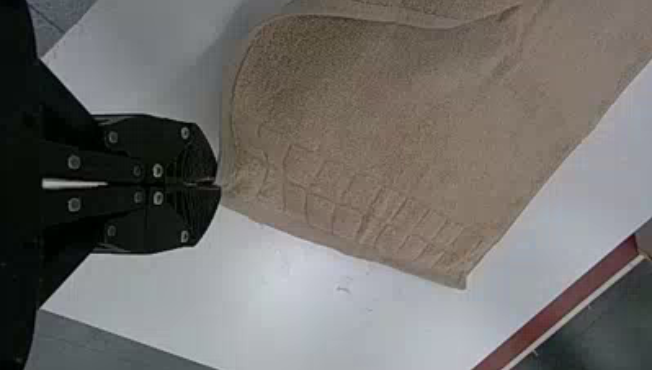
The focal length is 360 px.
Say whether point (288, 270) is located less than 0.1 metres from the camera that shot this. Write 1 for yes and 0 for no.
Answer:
0
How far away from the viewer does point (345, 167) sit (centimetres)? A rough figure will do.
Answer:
29 centimetres.
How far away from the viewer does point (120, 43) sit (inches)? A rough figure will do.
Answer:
9 inches.
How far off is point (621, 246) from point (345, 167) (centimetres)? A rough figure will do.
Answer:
282 centimetres.
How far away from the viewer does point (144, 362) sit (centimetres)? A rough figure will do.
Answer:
140 centimetres.
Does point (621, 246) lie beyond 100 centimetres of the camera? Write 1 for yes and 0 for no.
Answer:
1
